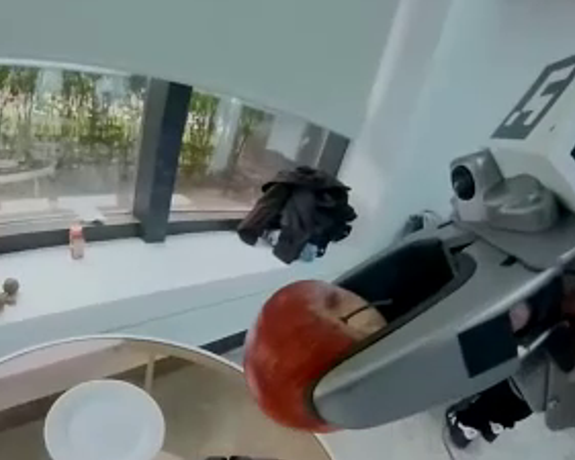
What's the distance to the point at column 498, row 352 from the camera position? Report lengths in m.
0.10 m.

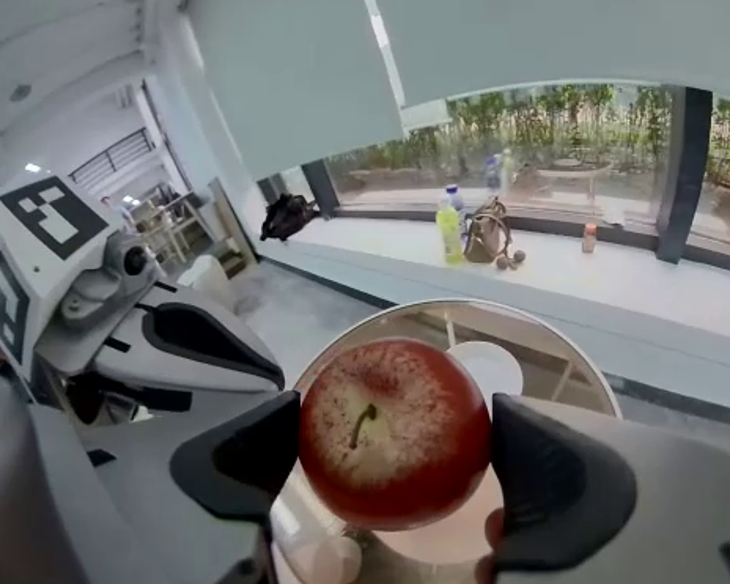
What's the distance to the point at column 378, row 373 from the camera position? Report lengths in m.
0.08 m.

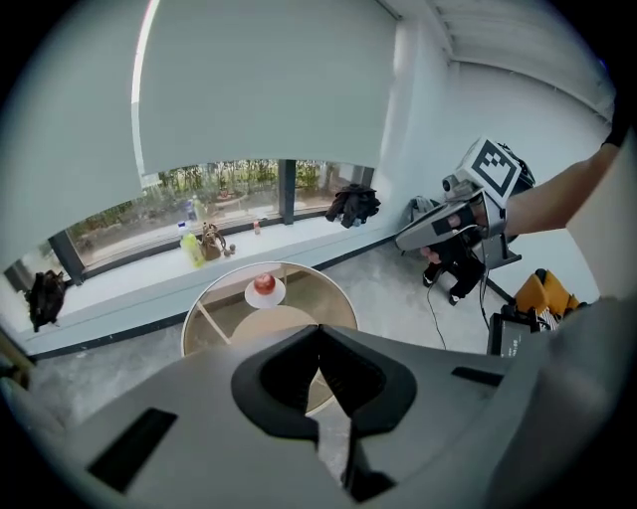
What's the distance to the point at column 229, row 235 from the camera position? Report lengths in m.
1.06 m.

